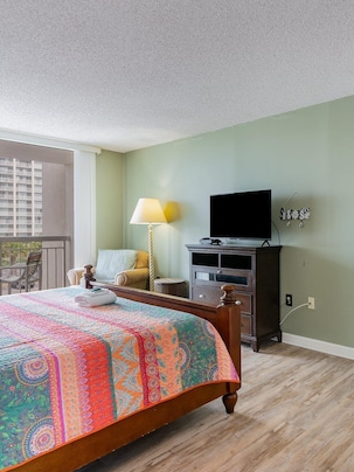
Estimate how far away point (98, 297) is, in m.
2.543
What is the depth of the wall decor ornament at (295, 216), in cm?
365.0
